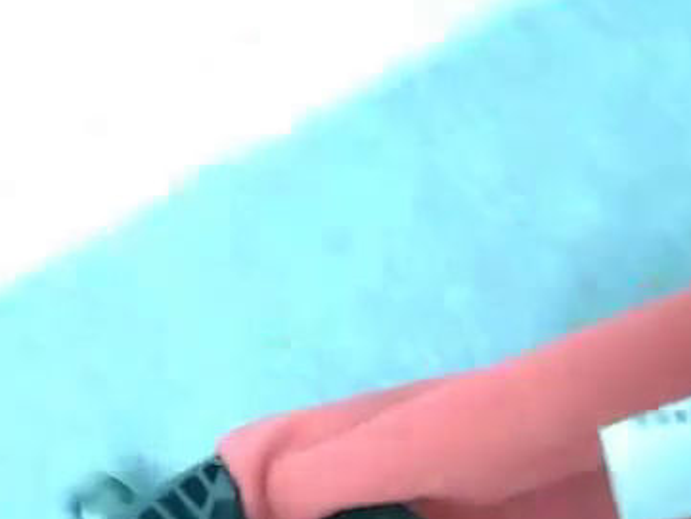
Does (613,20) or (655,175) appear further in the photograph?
(613,20)

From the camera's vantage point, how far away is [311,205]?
0.469 meters

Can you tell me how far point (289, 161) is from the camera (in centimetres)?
48.8

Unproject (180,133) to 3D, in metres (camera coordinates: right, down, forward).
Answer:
(-0.099, -0.076, 0.524)

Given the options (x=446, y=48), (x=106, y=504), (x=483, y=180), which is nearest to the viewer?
(x=106, y=504)

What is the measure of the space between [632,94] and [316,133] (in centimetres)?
16.7

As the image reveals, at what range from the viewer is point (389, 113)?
478 mm

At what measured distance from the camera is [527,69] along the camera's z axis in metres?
0.458

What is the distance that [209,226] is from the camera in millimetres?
488

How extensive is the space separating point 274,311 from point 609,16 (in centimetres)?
22.7

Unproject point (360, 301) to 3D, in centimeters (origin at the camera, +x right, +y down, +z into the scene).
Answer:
(0.8, 2.1, 42.9)

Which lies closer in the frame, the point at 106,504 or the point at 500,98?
the point at 106,504

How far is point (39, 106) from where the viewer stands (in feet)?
1.699

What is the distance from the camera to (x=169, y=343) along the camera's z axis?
0.460 meters

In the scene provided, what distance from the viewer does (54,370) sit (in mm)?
482

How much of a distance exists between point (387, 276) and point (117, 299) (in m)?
0.163

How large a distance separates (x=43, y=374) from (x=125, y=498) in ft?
0.386
